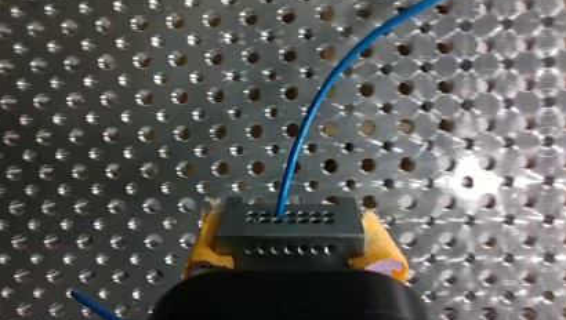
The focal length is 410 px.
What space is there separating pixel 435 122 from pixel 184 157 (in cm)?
13.6

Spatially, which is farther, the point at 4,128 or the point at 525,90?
the point at 4,128

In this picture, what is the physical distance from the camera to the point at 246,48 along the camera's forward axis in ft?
0.74

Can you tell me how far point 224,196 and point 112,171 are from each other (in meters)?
0.07

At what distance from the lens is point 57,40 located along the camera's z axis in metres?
0.23

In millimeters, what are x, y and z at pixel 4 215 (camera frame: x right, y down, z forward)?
(-161, 32, 240)

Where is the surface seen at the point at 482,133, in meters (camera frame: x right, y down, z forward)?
(0.103, -0.014, 0.215)

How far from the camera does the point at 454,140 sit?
0.710 ft

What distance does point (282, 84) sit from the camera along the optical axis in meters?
0.22

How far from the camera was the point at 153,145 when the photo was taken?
0.758 feet

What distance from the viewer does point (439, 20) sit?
21.5 centimetres

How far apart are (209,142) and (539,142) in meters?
0.17

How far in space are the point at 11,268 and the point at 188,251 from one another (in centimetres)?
10.6

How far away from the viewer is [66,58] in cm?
23.4

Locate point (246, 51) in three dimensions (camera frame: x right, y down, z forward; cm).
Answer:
(-2.0, -5.8, 22.5)

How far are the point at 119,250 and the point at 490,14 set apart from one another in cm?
23.5

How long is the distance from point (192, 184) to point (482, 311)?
16.9 centimetres

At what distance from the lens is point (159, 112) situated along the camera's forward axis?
0.756 feet

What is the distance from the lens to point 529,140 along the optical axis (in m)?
0.21

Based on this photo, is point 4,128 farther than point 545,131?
Yes
